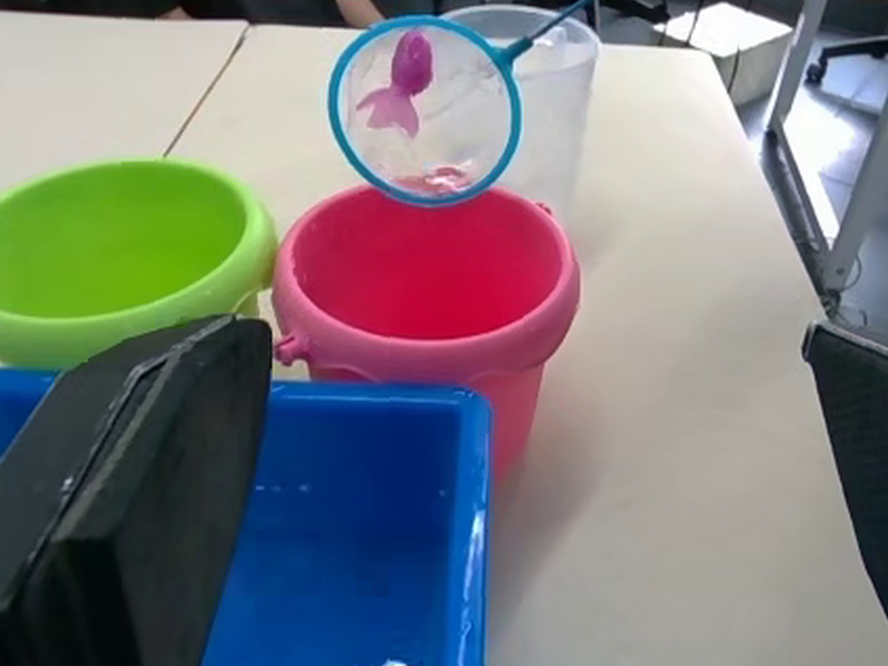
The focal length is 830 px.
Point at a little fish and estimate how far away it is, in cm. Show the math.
Position in the image: (413, 70)
Opposite edges: (386, 126), (411, 33)
Size in the image = √((411 - 386)² + (126 - 33)²) = 96 px
True size ≈ 3.3 cm
Distance = focal length × true size / size in the image = 830 × 3.3 / 96 = 28.5 cm
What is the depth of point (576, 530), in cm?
29.2
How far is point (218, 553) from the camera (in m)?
0.079
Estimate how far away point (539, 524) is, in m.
0.293
